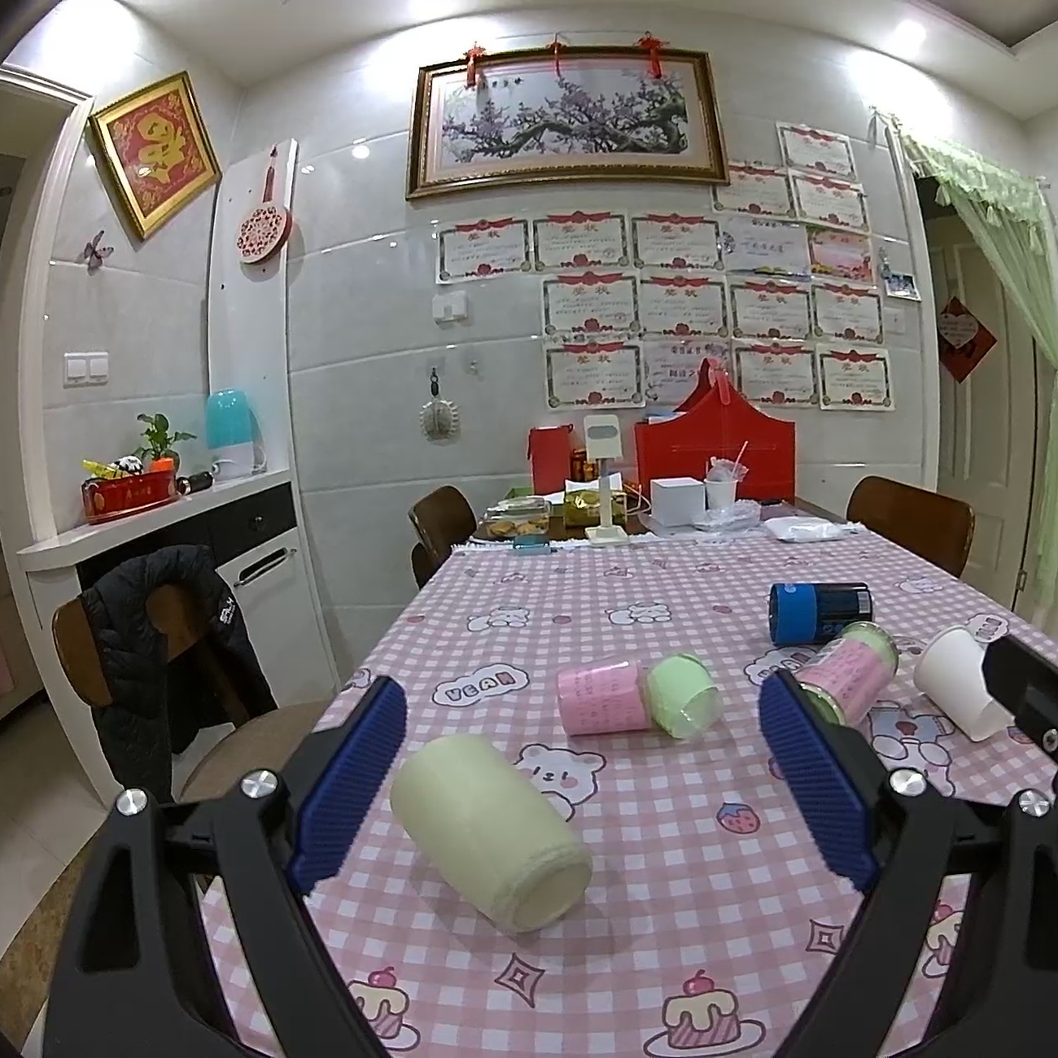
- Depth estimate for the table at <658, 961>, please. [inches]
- Around 7.4 inches.
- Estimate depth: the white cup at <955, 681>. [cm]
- Around 31.7 centimetres.
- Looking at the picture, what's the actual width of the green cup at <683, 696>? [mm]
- Around 54 millimetres.
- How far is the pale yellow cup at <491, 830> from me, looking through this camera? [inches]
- Around 8.0 inches.
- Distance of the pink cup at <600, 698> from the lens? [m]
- Around 0.367 metres.
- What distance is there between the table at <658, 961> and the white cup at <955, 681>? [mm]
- Around 315 millimetres.
